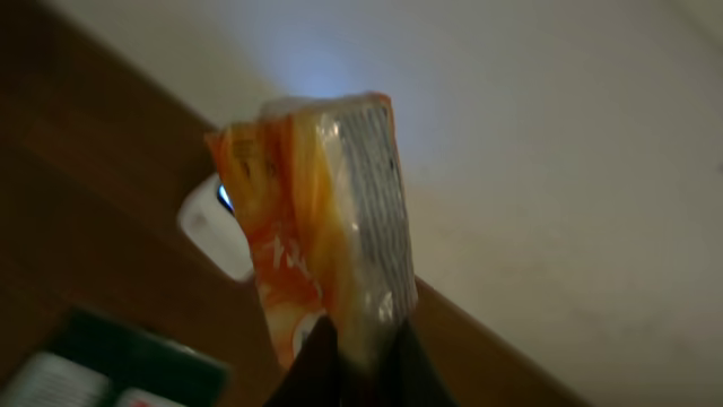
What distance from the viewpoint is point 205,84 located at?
1.501ft

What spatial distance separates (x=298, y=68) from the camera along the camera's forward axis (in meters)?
0.418

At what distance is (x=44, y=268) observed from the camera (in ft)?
1.004

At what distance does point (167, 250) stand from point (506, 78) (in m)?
0.387

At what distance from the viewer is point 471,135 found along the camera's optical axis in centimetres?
41.8

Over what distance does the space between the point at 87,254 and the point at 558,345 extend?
0.676 meters

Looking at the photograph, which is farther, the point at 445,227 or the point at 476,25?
the point at 445,227

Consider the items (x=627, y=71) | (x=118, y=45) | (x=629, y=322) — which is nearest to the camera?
(x=627, y=71)

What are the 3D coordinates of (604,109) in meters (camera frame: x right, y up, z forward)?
(0.250, 0.094, 0.368)

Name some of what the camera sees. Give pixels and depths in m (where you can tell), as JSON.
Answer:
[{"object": "white scanner", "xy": [212, 230], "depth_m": 0.405}, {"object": "orange packet", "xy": [328, 215]}]

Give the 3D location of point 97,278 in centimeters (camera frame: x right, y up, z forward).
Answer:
(-23.3, -6.8, 32.5)

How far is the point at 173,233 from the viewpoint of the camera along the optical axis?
38.1 cm

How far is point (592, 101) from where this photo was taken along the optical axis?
366mm

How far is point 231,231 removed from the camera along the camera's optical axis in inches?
16.15

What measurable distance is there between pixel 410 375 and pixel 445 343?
1.813 feet

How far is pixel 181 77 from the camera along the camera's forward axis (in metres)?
0.459

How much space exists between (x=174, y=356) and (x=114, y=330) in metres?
0.055

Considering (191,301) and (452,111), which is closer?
(191,301)
